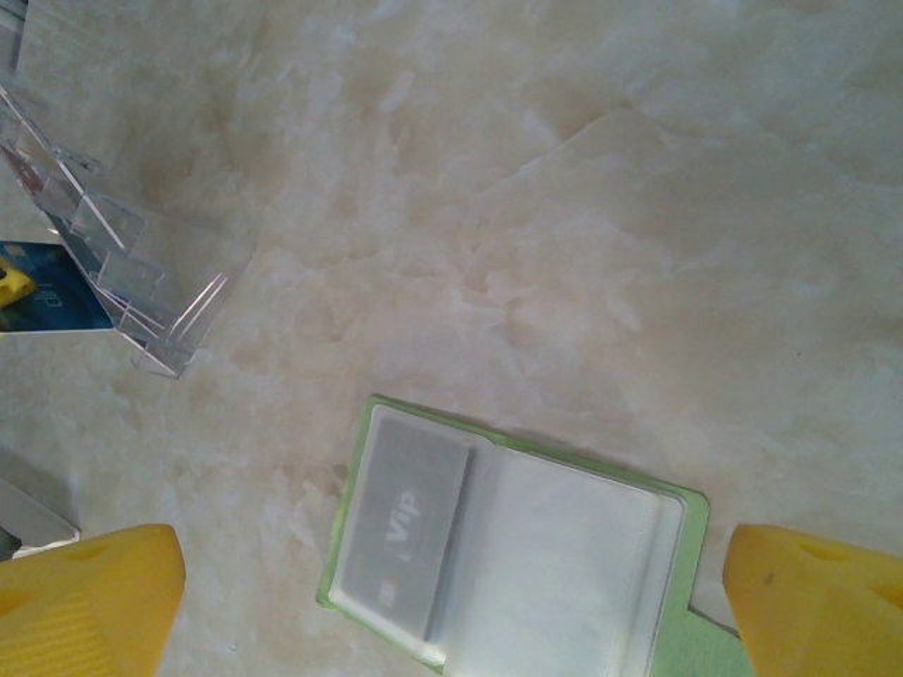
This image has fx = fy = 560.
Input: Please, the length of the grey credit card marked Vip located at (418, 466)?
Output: It's about 0.084 m long.
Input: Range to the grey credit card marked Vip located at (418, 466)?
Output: Its depth is about 0.249 m.
